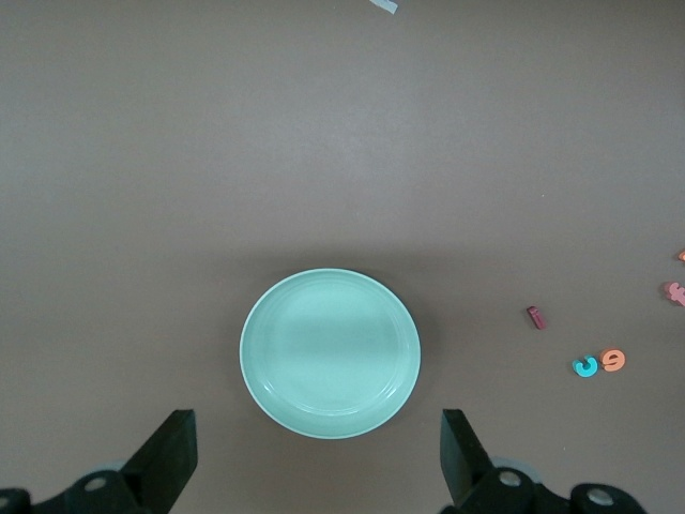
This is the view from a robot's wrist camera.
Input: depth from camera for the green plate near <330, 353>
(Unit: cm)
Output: 47.7 cm
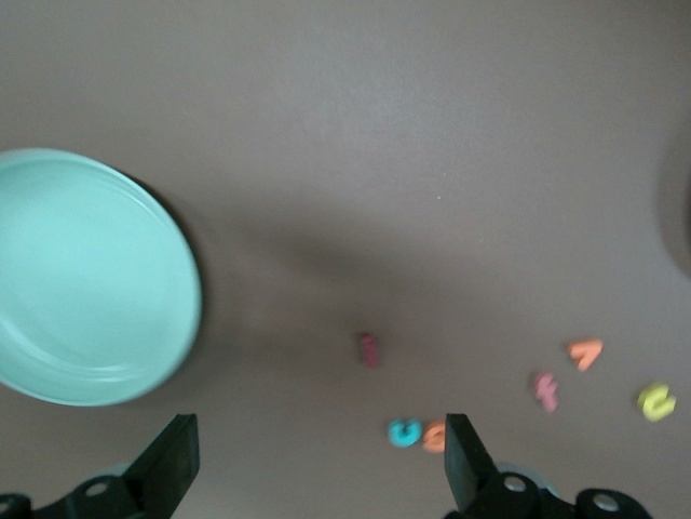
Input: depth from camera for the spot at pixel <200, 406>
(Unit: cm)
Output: 36.6 cm
